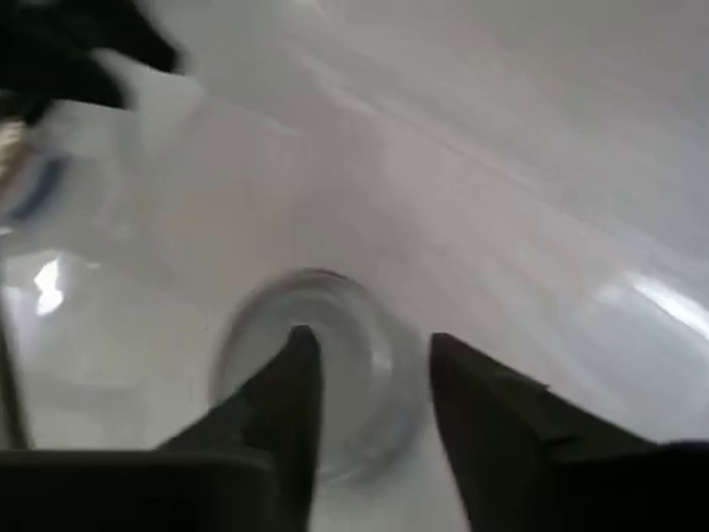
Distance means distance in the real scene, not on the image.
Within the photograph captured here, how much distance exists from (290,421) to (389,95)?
23.3 cm

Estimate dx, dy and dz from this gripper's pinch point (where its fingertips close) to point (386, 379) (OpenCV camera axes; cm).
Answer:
(0.8, 3.0, 9.6)

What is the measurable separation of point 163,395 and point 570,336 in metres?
0.215

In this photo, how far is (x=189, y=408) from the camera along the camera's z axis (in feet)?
0.831

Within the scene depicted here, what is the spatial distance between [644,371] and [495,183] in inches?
3.74

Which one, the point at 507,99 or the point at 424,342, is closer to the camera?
the point at 424,342

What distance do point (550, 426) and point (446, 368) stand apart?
25 mm

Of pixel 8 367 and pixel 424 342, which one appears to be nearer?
pixel 424 342

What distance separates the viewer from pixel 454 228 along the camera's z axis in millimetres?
216

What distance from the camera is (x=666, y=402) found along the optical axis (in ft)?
0.512

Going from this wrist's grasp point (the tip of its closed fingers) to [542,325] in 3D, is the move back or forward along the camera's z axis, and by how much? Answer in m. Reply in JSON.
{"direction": "forward", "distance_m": 0.073}

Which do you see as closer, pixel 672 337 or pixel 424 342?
pixel 672 337

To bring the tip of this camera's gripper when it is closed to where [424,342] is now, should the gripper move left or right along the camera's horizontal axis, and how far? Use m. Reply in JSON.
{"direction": "right", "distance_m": 0.024}

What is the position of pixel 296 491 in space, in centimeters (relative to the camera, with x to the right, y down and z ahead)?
(-0.7, 2.7, 5.7)

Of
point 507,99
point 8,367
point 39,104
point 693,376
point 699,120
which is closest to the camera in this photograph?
point 693,376

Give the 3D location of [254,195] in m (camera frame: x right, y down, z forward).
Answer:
(-0.062, -0.043, 0.290)

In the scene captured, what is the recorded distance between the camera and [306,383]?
81mm

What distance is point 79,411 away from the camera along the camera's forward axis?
298 mm

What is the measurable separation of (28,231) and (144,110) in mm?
162

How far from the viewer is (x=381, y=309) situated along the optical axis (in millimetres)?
218

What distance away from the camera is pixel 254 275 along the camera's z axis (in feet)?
0.871

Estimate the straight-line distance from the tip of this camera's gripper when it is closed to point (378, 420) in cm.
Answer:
10.2

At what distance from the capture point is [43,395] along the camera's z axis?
0.324 m

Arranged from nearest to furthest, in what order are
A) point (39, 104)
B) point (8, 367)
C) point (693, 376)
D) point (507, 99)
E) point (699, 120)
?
point (693, 376) < point (699, 120) < point (507, 99) < point (8, 367) < point (39, 104)

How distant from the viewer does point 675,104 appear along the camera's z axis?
18.9cm

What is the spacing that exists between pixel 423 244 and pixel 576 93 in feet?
0.306

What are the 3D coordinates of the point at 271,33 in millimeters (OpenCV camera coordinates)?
(-62, -172, 348)
